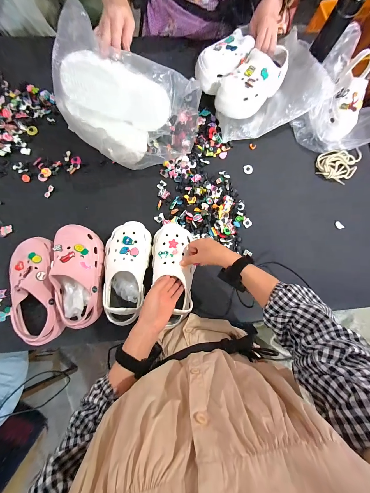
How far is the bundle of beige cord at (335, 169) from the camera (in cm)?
65.6
